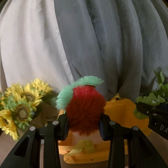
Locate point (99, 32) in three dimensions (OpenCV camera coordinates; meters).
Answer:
(0.056, -0.192, 0.248)

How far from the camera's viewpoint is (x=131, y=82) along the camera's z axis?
0.936ft

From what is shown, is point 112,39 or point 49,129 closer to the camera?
point 49,129

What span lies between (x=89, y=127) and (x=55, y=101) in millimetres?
232

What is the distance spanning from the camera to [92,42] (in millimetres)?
243

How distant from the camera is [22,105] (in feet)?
0.50

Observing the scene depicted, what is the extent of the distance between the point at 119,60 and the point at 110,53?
0.09 metres

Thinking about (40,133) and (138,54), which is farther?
(138,54)

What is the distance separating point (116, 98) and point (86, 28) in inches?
11.45

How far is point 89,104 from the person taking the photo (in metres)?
0.09

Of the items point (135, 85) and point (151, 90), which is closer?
point (135, 85)

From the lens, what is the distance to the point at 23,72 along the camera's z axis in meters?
0.27

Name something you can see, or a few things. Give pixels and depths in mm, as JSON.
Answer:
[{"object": "red fuzzy ball", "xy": [84, 110], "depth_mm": 86}]

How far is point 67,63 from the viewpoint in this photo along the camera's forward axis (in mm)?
359

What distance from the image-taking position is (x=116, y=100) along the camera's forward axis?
1.001ft

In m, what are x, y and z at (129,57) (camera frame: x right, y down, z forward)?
(0.175, -0.105, 0.260)

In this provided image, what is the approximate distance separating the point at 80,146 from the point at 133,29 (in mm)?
392

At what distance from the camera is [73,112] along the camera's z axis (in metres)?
0.09
